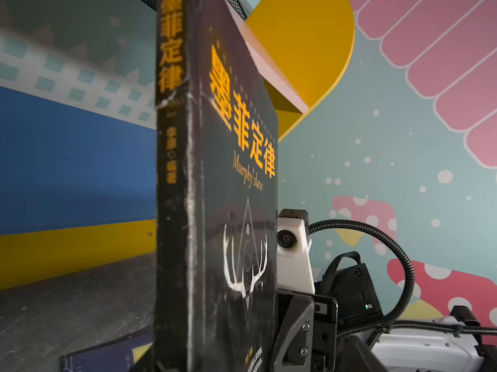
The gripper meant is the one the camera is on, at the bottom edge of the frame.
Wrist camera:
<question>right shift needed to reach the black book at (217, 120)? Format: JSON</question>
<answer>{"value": false}</answer>
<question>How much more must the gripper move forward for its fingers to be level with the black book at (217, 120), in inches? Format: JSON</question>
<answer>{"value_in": 0.7}</answer>
